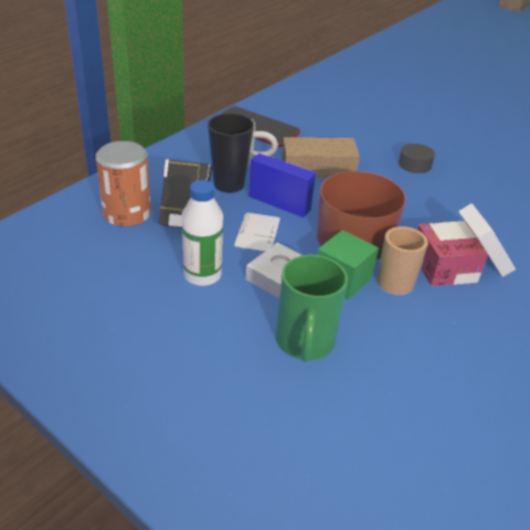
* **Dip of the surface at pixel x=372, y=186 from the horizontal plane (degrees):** 88 degrees
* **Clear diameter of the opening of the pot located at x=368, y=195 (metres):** 0.12 m
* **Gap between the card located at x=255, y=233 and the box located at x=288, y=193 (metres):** 0.02 m
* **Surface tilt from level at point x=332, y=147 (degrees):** 0 degrees
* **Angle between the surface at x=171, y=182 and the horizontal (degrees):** 50 degrees
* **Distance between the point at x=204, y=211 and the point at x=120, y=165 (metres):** 0.17 m
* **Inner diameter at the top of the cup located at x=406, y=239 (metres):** 0.04 m
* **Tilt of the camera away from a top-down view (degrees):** 50 degrees
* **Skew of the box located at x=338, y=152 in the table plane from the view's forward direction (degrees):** 84 degrees
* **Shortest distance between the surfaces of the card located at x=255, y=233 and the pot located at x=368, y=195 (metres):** 0.06 m
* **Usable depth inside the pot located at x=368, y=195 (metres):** 0.07 m
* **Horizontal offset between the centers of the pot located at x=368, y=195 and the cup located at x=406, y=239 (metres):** 0.11 m
